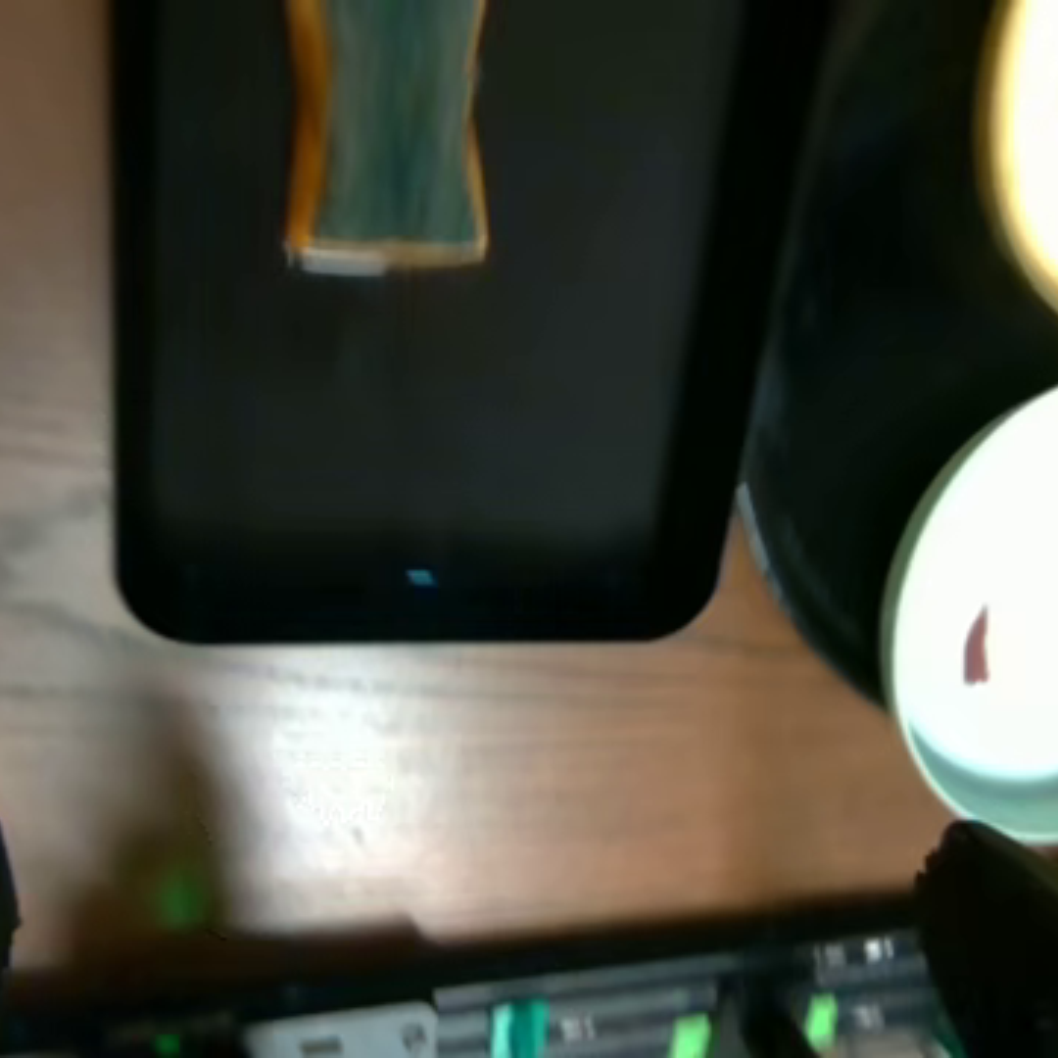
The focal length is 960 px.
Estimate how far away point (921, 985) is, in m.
0.443
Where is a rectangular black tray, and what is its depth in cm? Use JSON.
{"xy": [433, 445], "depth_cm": 30.8}
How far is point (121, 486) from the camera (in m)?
0.289
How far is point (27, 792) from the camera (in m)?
0.318
